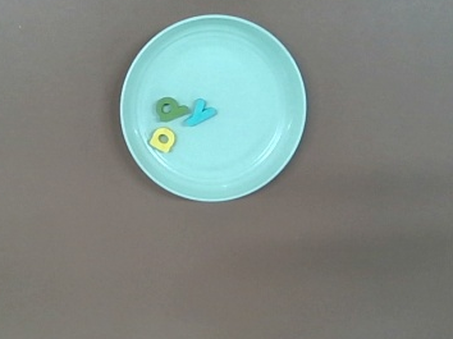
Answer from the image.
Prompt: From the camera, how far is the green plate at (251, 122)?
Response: The depth is 55.4 cm.

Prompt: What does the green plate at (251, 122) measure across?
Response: About 20.0 cm.

